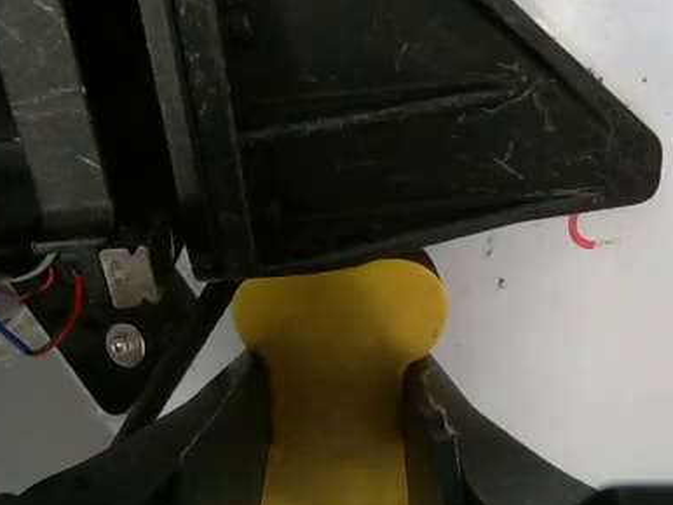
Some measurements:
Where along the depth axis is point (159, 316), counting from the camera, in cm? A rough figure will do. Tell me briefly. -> Point (159, 316) is at a depth of 30 centimetres.
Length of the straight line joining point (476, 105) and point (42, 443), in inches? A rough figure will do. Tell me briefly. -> Measured in 3D, the distance from point (476, 105) to point (42, 443) is 12 inches.
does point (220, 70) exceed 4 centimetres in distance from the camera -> yep
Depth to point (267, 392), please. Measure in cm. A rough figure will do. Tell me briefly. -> In this image, the depth of point (267, 392) is roughly 14 centimetres.
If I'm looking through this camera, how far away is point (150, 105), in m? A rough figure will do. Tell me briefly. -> Measured from the camera, point (150, 105) is 0.10 metres away.
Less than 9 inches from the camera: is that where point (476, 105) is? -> yep
